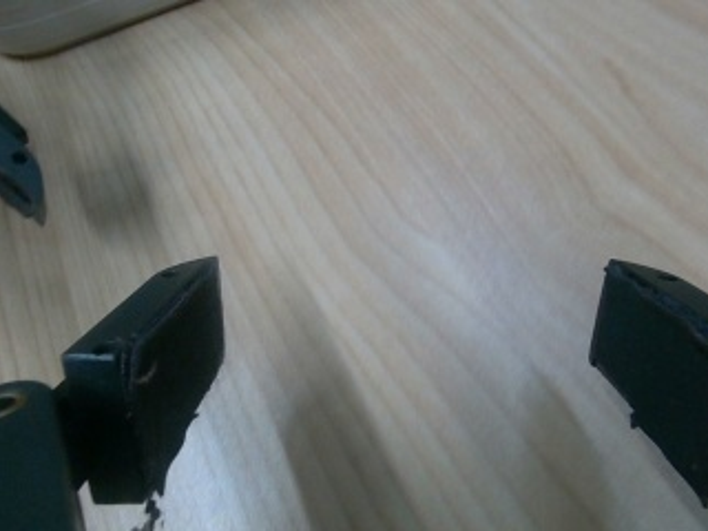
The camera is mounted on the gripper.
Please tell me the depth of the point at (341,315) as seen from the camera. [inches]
5.2 inches
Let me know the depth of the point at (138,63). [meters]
0.203 meters
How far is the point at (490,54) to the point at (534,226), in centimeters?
8.1 centimeters
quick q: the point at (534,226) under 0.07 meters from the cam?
no
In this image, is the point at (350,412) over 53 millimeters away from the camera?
yes
